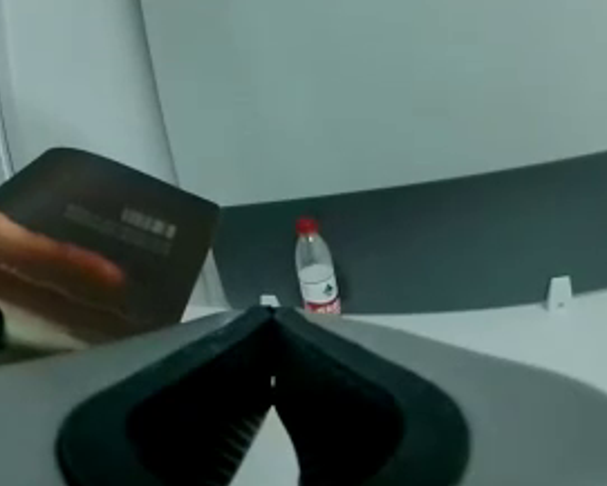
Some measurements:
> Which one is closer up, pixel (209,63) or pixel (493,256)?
Pixel (493,256).
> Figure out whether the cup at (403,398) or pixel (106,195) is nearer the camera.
No cup in this image.
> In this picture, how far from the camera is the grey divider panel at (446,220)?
~20.8 in.
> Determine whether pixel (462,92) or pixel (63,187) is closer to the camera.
Pixel (63,187).
